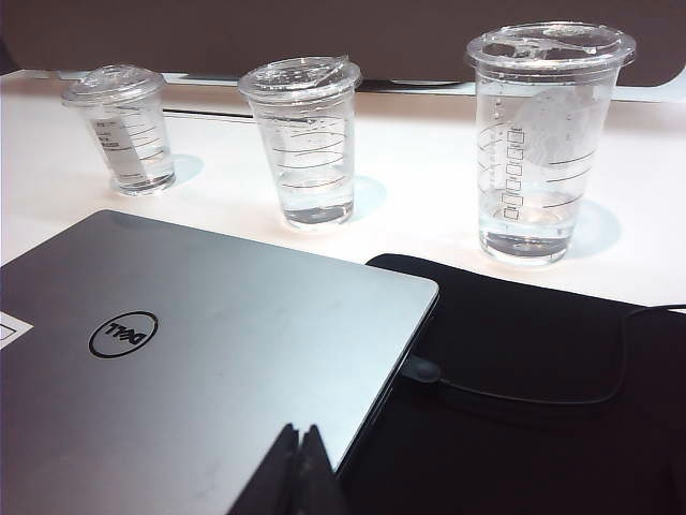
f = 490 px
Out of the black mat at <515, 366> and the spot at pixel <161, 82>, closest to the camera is the black mat at <515, 366>.
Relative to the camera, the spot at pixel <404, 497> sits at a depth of 212 millimeters.
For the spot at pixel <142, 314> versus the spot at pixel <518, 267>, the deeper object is the spot at pixel <518, 267>.
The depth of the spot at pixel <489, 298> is 317 millimeters.
